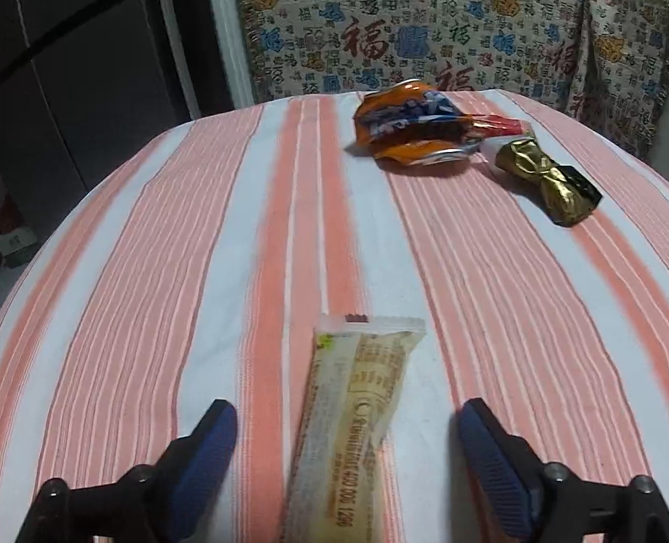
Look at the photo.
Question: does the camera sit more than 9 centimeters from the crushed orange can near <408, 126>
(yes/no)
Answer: Yes

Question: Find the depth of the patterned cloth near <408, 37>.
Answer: Roughly 71.3 centimeters

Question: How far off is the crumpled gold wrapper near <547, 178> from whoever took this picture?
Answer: Roughly 19.0 centimeters

